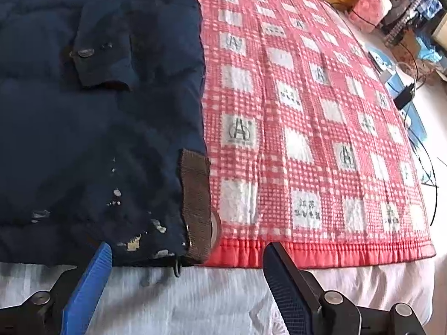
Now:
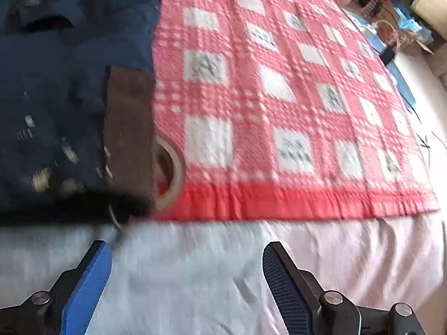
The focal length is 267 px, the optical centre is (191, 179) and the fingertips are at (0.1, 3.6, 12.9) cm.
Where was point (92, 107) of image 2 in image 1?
[172, 189]
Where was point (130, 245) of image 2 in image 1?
[174, 284]
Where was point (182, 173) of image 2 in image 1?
[217, 231]
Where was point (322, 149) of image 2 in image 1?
[331, 207]
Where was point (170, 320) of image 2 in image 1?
out of view
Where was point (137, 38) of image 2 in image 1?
[193, 116]
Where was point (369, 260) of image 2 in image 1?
[360, 301]
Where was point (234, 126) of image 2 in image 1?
[260, 188]
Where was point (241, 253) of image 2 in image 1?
[256, 292]
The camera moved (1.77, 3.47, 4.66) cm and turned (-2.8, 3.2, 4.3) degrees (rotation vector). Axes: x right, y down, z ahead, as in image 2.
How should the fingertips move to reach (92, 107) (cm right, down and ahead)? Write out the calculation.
Match in image 1: (172, 189)
Lens distortion: too large to triangulate
Estimated depth ~ 13.4 cm
Right of the camera ~ -5.4 cm
Down from the camera ~ -3.9 cm
Offset = (right, down, depth) - fingertips = (-5.4, -3.9, 13.4) - (0.1, 3.6, 12.9) = (-5.5, -7.5, 0.5) cm
If I closed now, would that point be between the fingertips? no
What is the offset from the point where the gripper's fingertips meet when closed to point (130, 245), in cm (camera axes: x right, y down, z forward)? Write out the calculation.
Match in image 1: (174, 284)
Lens distortion: small
Without the rotation = (174, 284) rotated by (2.8, -3.2, -4.3) degrees = (167, 271)
Disparity in x = 167 - 130 = 37 px
Pixels from centre = 167 - 191 = -24 px
Depth = (focal length * move right - pixels from centre * move ahead) / disparity = (267 * 1.77 - (-24) * 4.66) / 37 = (472.59 - (-111.84)) / 37 = 584.43 / 37 = 15.8 cm
Right of the camera ~ -3.8 cm
Down from the camera ~ 4.1 cm
Offset = (right, down, depth) - fingertips = (-3.8, 4.1, 15.8) - (0.1, 3.6, 12.9) = (-3.9, 0.5, 2.9) cm
If I closed now, would that point be between the fingertips? no
